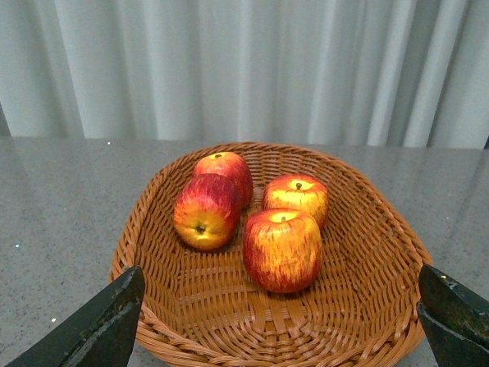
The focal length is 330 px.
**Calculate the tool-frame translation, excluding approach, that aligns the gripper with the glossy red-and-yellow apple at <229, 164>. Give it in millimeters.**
The gripper should go 28 mm left and 77 mm down.

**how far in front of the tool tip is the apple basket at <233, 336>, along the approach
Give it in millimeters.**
Close to 85 mm.

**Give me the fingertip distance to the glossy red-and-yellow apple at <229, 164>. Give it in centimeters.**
27.2 cm.

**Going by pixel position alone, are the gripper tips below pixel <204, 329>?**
No.

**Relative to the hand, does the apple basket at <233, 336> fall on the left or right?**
The apple basket at <233, 336>? left.

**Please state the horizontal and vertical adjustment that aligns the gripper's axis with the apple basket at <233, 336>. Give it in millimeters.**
The in-plane displacement from the gripper axis to the apple basket at <233, 336> amounts to 19 mm left and 141 mm down.

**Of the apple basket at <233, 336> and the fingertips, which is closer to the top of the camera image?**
The fingertips are closer to the top edge than the apple basket at <233, 336>.

